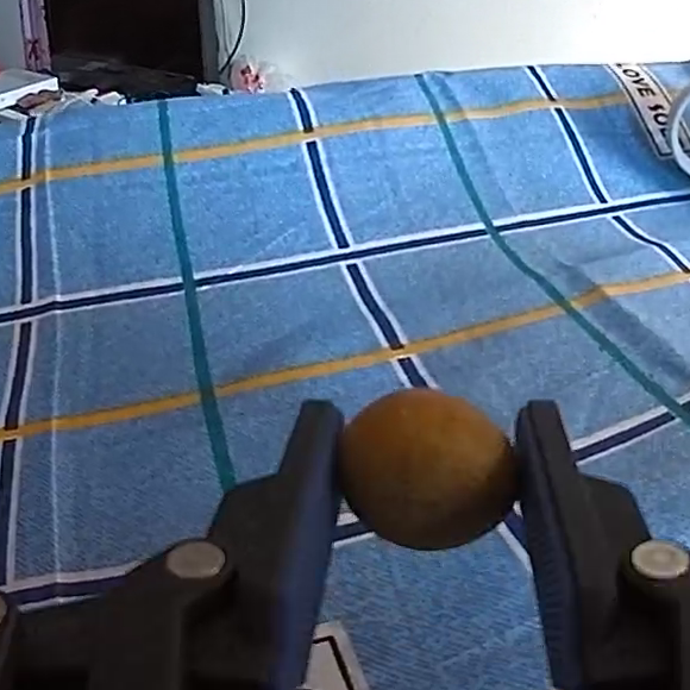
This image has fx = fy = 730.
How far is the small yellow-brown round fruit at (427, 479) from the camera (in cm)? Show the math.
Actual span ≈ 2.5 cm
Opposite edges: (427, 388), (427, 549)
Apparent span = 549 - 388 = 161 px
Depth = focal length · actual span / apparent span = 730 · 2.5 / 161 = 11.3 cm
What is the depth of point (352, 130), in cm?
39.4
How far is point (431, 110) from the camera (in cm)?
41.9
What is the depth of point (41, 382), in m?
0.26
